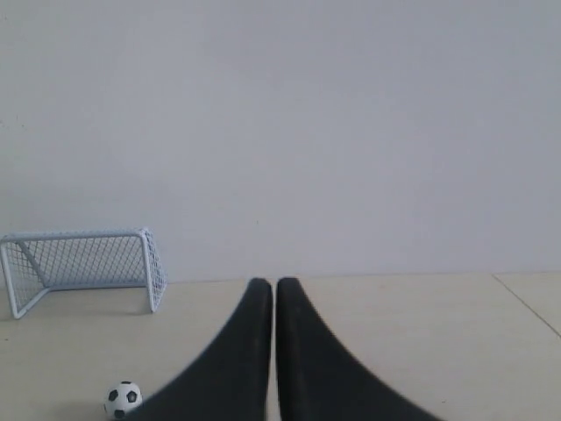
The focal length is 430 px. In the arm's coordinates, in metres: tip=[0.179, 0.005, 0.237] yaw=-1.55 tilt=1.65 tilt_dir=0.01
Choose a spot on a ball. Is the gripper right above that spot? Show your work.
Ball: at (124, 398)
Going straight down, the gripper lands: below the picture
Offset right in the picture ~ -0.157 m
Offset up in the picture ~ 0.247 m
Picture right, in the arm's axes = (cos(yaw), sin(yaw)) = (cos(-1.55), sin(-1.55)) = (0.021, -1.000)
Picture up, in the arm's axes = (-sin(yaw), cos(yaw)) = (1.000, 0.021)
Move = offset right * picture right + offset up * picture up = -0.157 * (0.021, -1.000) + 0.247 * (1.000, 0.021) = (0.244, 0.162) m
New position = tip + move = (0.179, 0.005) + (0.244, 0.162) = (0.423, 0.167) m
Length of the move = sqrt(0.244**2 + 0.162**2) = 0.293 m
Lined up (within 0.02 m)? 0.293 >= 0.02, so no
